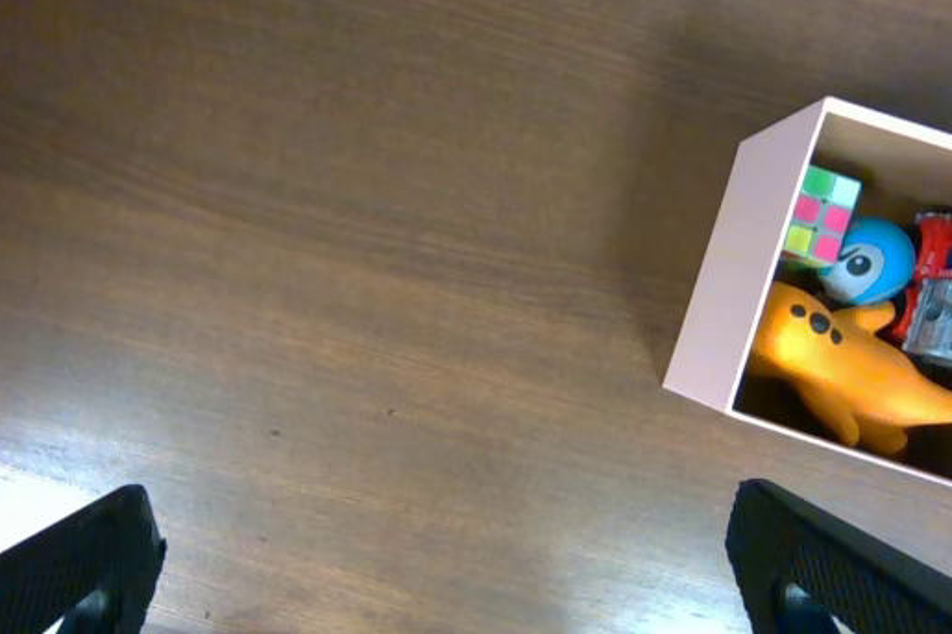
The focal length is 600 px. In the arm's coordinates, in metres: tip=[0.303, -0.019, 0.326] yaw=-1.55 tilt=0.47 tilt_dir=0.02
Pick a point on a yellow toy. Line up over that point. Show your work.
Yellow toy: pixel (869, 396)
Going straight down, the gripper lands at: (449, 358)
Offset right in the image ≈ 0.259 m
Offset up in the image ≈ -0.016 m
Image right, in the arm's axes = (cos(yaw), sin(yaw)) = (cos(-1.55), sin(-1.55)) = (0.021, -1.000)
Image up, in the arm's axes = (-sin(yaw), cos(yaw)) = (1.000, 0.021)
Move = offset right · image right + offset up · image up = 0.259 · (0.021, -1.000) + (-0.016) · (1.000, 0.021) = (-0.011, -0.259) m
Target = tip + move = (0.303, -0.019) + (-0.011, -0.259) = (0.292, -0.278) m
Length of the move = √((-0.011)² + (-0.259)²) = 0.259 m
Lined up before moving (within 0.02 m)? 0.259 ≥ 0.02, so no
